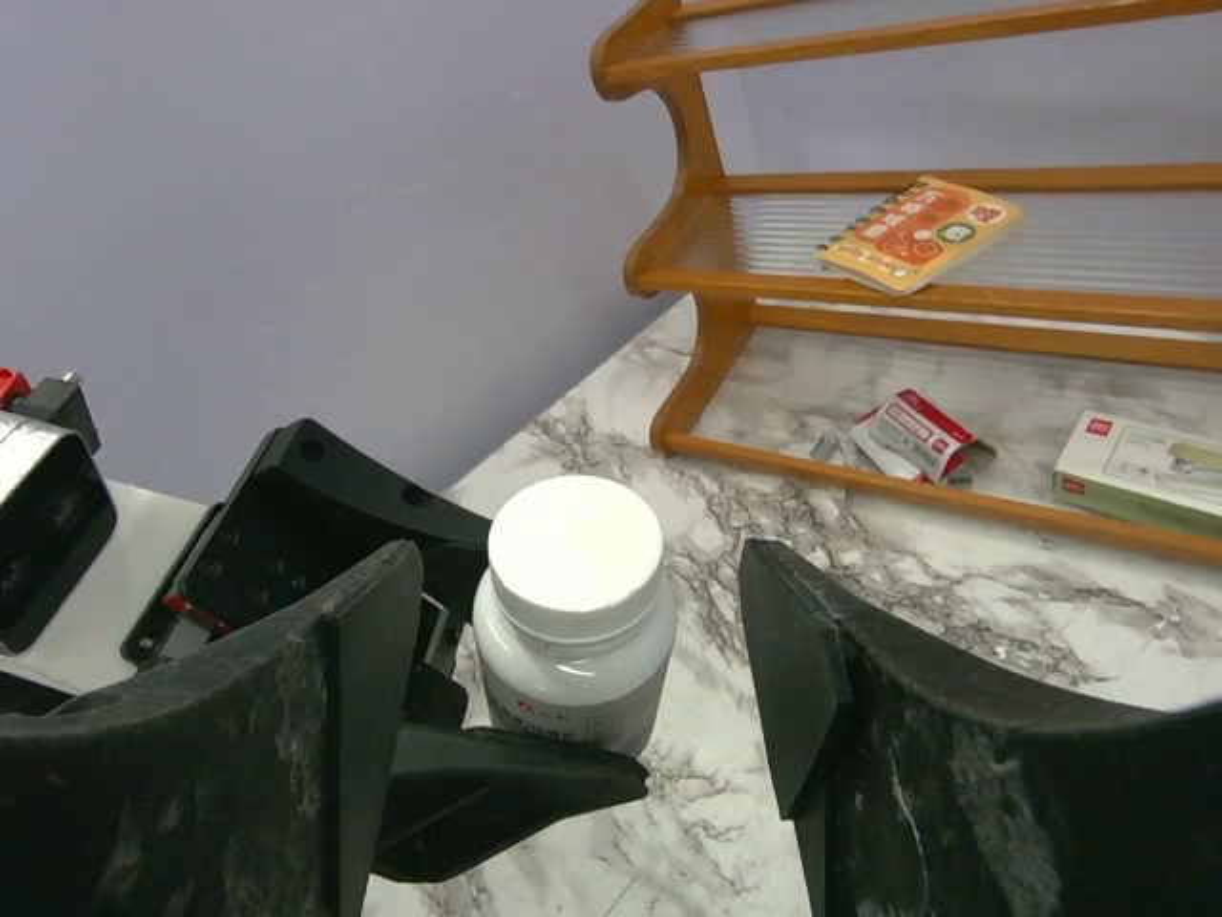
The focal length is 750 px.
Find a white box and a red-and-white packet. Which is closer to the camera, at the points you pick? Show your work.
White box: at (1146, 459), depth ≈ 45.3 cm
Red-and-white packet: at (917, 436), depth ≈ 52.2 cm
Comparison: 45.3 < 52.2
Closer: white box
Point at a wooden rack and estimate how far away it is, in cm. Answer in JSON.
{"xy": [688, 249], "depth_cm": 56.8}
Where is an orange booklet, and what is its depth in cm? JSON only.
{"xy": [927, 230], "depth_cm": 46.6}
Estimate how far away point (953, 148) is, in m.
0.654
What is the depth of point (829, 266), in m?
0.482
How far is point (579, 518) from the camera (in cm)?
16.8
